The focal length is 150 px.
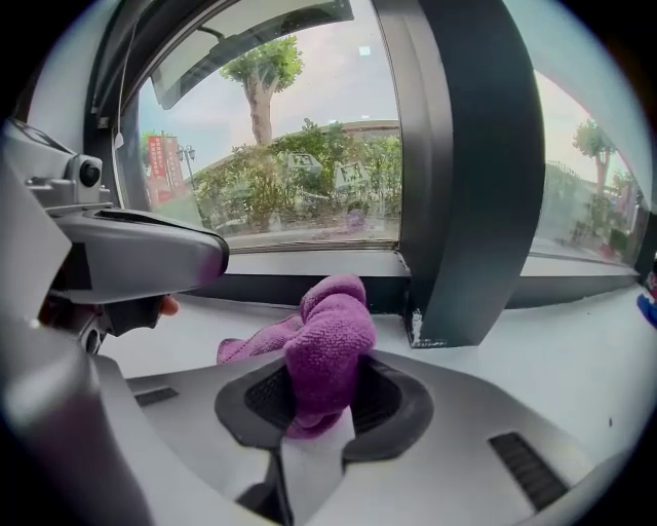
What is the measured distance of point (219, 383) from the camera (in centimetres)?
4.7

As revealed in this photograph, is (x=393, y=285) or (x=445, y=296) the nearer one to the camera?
(x=445, y=296)

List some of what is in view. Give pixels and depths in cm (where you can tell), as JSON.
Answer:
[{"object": "cloth", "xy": [326, 338], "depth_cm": 7.3}, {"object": "frame rail", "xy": [299, 292], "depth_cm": 17.6}, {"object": "dark upright mullion", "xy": [467, 174]}]

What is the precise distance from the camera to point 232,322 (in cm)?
18.0

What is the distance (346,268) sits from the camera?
167 mm

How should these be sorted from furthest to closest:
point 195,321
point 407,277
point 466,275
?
point 195,321
point 407,277
point 466,275

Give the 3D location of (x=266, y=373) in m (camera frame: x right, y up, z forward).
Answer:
(-0.030, -0.051, 0.063)

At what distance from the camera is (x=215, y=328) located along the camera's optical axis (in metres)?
0.17

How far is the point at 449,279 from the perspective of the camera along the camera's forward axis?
0.09 metres

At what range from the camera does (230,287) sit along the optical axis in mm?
201

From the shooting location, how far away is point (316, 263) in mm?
186

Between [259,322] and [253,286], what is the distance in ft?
0.15

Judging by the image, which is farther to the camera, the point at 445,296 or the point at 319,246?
the point at 319,246

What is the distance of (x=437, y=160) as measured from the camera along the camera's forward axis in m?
0.07

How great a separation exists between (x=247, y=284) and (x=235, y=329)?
60 millimetres

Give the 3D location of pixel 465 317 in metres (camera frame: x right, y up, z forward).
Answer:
(0.109, -0.040, 0.096)

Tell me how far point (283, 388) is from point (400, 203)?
0.21 metres

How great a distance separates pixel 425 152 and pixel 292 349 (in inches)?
6.00
